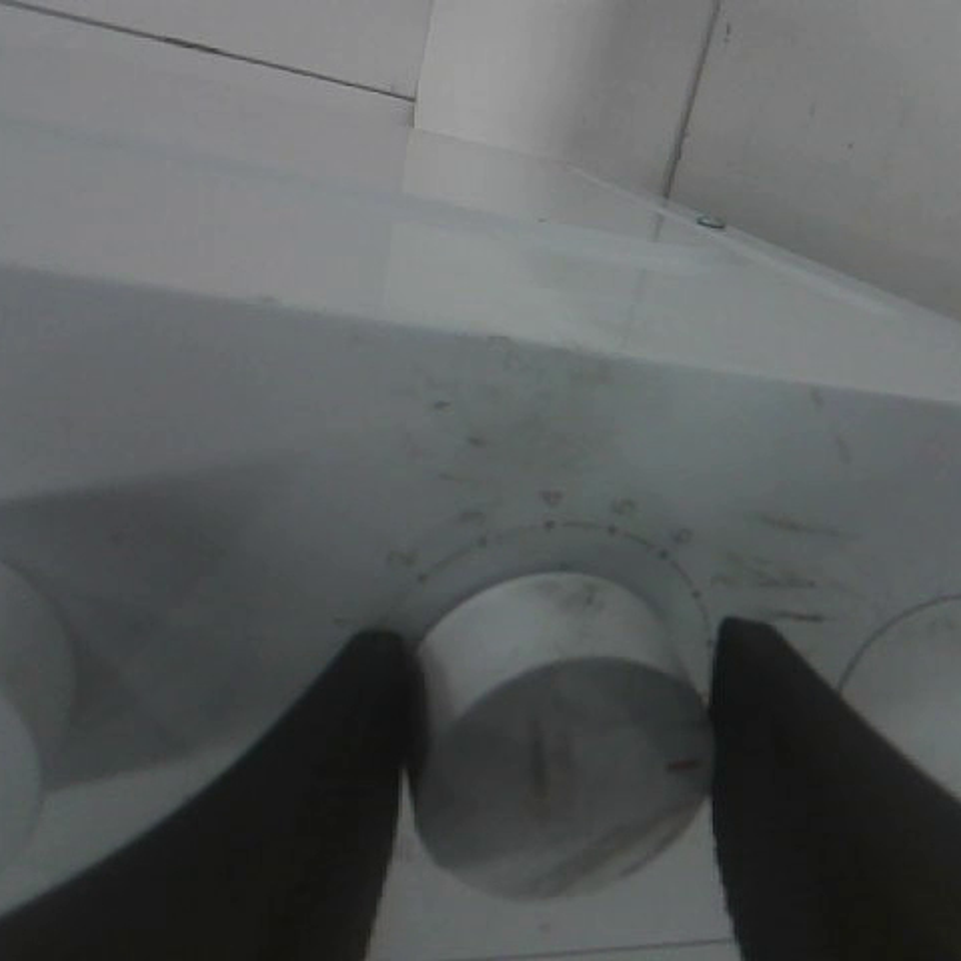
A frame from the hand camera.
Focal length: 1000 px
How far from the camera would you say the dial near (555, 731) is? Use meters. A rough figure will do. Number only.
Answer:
0.11
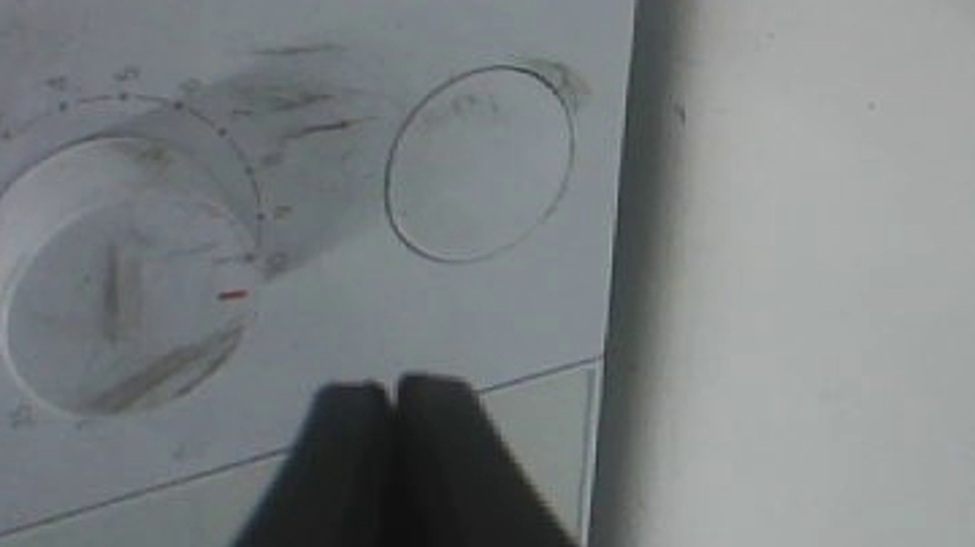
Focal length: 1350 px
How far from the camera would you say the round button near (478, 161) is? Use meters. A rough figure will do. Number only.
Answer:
0.23
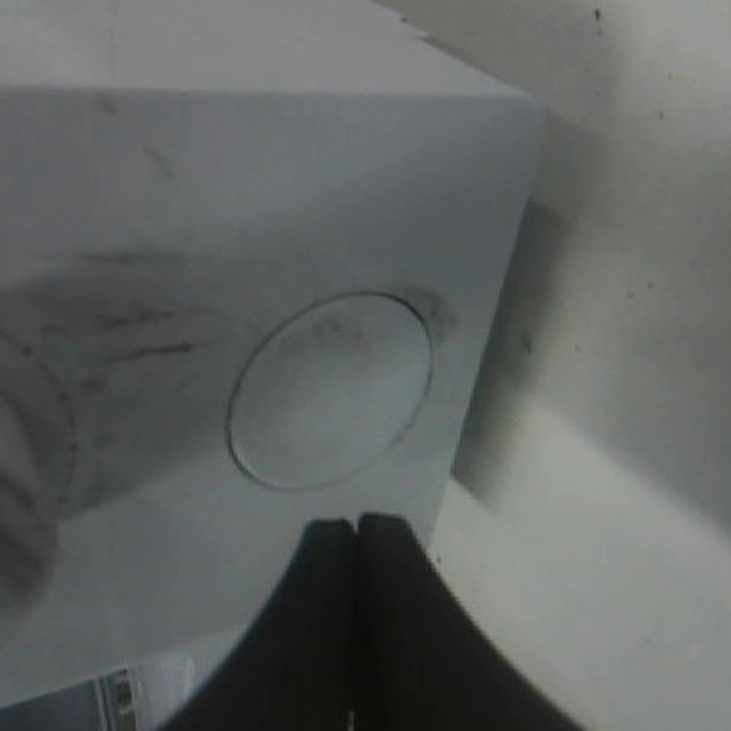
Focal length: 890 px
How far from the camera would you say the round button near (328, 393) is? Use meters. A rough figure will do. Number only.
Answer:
0.14
